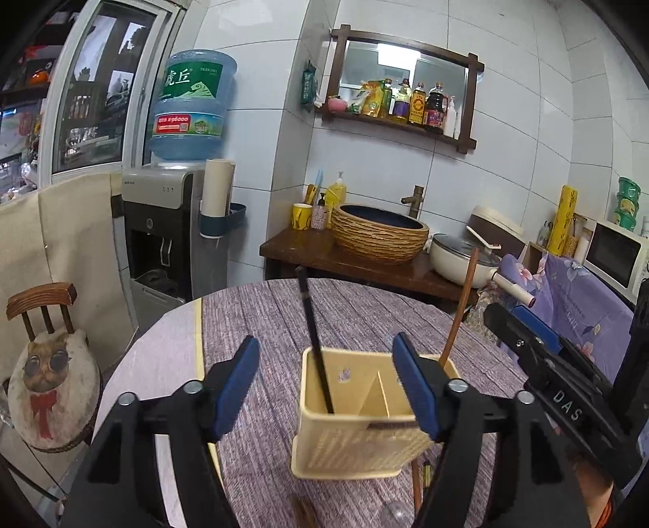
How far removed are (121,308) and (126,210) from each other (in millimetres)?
385

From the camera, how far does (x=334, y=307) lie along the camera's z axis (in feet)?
1.823

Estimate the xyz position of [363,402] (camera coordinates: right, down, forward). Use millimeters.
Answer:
(39, 132, 229)

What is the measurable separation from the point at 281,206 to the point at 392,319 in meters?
0.647

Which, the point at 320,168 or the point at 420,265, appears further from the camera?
the point at 320,168

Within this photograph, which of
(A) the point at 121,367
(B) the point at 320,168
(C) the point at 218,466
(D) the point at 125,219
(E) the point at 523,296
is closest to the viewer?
(C) the point at 218,466

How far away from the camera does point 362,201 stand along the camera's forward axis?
3.813 ft

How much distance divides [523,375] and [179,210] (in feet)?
3.200

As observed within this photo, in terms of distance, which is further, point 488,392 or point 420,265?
point 420,265

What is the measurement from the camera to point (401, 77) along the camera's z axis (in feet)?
2.894

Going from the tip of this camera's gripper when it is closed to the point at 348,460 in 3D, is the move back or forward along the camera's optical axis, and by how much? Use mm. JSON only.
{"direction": "forward", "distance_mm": 54}

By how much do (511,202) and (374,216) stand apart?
76.6 cm

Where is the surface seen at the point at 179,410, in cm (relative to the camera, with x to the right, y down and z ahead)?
(-4.6, 4.4, 6.0)

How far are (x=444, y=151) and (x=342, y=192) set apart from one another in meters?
0.547

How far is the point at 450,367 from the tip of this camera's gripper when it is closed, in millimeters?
152

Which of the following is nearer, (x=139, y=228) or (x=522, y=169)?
(x=139, y=228)

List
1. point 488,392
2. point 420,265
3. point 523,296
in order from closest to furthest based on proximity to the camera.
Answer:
point 488,392
point 523,296
point 420,265

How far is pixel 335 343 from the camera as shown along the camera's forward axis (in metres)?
0.443

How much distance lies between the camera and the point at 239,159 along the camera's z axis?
79.4 centimetres

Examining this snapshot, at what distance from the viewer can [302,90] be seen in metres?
0.758

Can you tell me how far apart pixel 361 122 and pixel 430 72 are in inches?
18.48

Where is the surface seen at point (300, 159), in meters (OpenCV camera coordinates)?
(-0.110, -0.503, 1.028)

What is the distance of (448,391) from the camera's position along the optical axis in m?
0.069

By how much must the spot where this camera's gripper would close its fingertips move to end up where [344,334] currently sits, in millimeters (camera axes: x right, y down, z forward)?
(38, 84, 341)

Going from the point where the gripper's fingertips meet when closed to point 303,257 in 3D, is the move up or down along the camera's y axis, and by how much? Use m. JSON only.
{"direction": "up", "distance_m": 0.086}

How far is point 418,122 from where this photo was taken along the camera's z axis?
2.932ft

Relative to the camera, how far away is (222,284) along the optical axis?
95.8 cm
